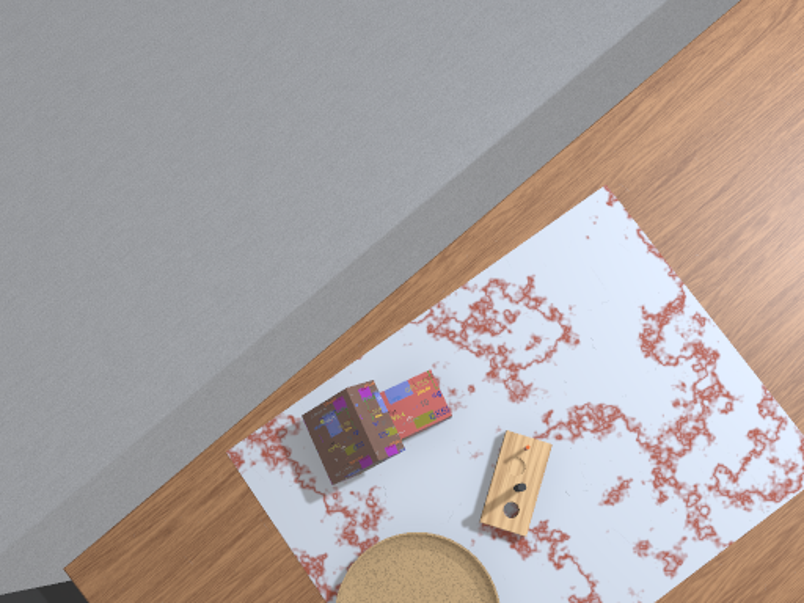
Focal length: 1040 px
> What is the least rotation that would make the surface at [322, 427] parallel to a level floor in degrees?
42
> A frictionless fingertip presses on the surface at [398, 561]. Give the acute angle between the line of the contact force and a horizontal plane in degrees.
89
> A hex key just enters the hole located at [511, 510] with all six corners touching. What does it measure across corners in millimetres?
18
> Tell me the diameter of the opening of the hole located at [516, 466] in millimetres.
21
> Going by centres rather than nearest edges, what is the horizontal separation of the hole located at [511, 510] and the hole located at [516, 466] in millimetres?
50
